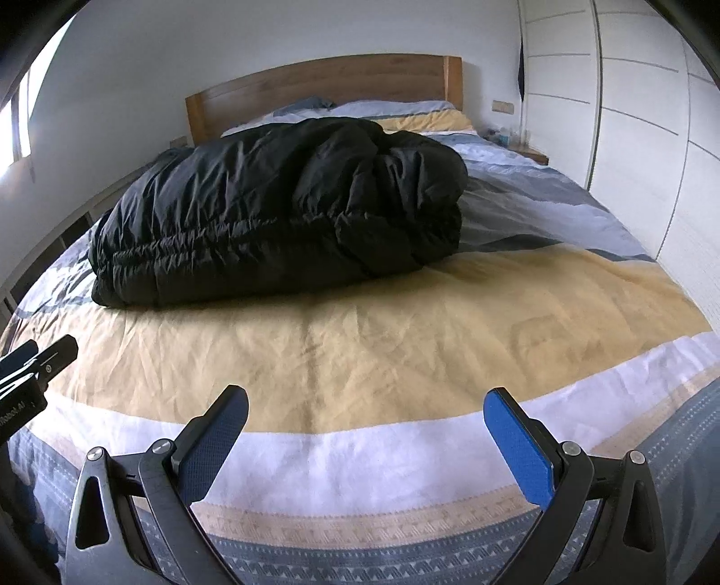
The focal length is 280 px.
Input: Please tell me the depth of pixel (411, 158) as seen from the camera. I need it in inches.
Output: 8.2 inches
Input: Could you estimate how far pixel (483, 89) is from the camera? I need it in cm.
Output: 131.1 centimeters
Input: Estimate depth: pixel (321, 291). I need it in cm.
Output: 24.3 centimeters
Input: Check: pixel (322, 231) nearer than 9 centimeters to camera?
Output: Nope
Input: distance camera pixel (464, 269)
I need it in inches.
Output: 10.0 inches
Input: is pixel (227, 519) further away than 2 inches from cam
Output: Yep
